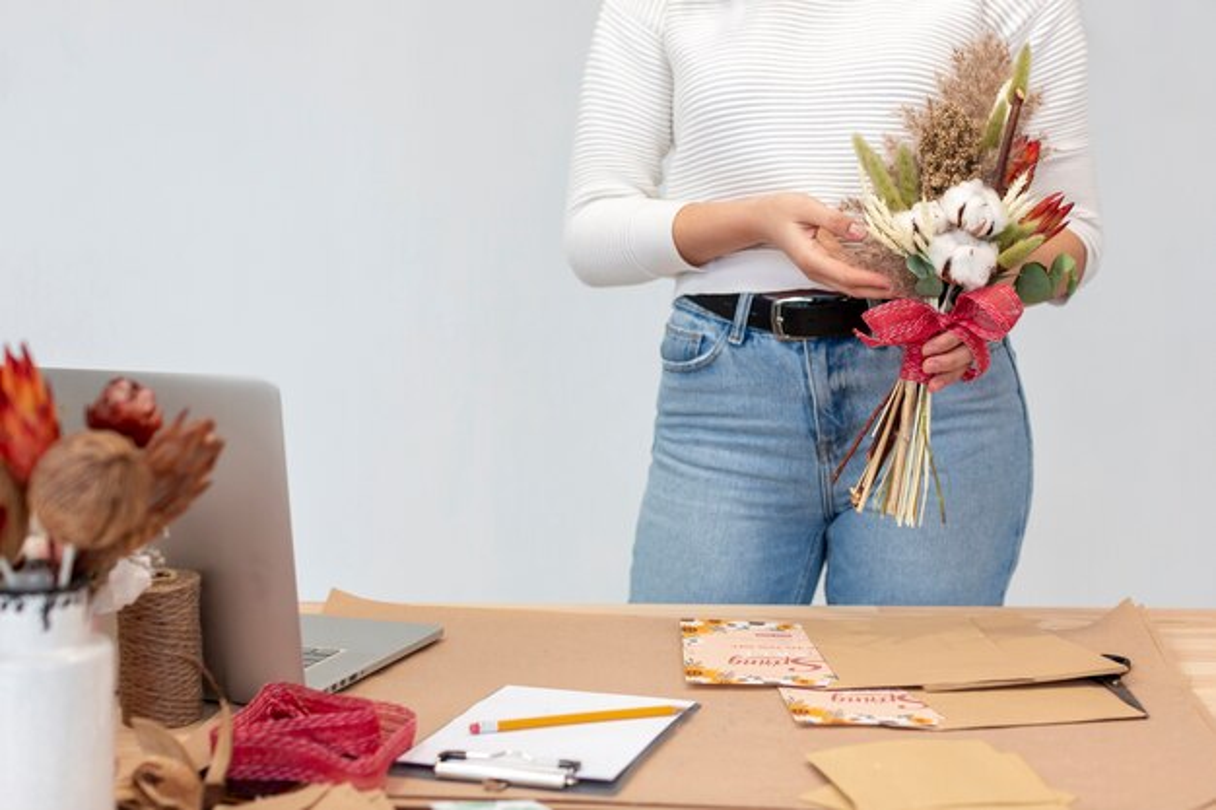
Measured across, the dried flower bouquet comes to 0.20 m.
Tip to tip, the red ribbon bow measures about 0.15 m.
The distance from the camera to the laptop is 1.85 m.
Lengthwise, the yellow pencil comes in at around 0.18 m.
Looking through the camera, the printed card @ (x=752, y=653) is about 2.05 m away.
Based on the photo, the length of the dried flower bouquet is estimated at 0.46 m.
From where the picture was taken, the red ribbon bow is about 2.10 m away.
